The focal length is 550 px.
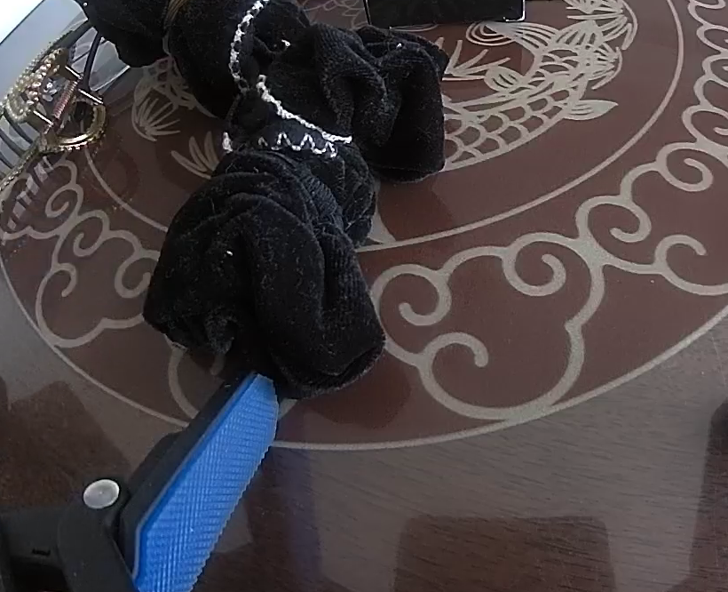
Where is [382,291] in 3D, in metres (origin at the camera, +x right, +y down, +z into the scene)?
(0.004, -0.001, 0.133)

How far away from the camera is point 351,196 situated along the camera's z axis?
12.1cm

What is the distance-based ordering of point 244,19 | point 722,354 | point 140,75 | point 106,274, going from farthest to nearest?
point 140,75 > point 106,274 > point 244,19 > point 722,354

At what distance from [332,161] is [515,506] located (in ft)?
0.27

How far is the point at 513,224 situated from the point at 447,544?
79 mm

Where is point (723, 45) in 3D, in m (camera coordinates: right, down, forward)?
(0.127, -0.090, 0.150)

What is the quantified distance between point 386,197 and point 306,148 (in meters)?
0.04

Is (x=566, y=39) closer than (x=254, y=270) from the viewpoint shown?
No

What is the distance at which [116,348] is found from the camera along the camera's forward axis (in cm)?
14.3

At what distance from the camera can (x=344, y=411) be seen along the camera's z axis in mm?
121

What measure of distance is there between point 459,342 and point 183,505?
2.77 inches

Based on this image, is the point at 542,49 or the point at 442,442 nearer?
the point at 442,442

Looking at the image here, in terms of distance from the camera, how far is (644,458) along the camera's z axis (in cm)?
10.0

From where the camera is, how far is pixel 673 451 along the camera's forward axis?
3.90 inches

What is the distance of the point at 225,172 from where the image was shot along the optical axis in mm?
117

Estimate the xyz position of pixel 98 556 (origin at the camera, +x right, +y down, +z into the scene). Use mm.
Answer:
(-39, 37, 64)

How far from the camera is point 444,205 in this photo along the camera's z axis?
0.462ft

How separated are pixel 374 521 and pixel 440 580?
0.060 ft

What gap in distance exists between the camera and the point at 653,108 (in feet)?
0.47

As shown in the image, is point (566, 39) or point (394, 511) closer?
point (394, 511)

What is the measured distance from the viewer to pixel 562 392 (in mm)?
111

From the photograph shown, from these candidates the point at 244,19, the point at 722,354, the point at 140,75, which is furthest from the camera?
the point at 140,75

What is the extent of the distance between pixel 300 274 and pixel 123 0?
11.7cm
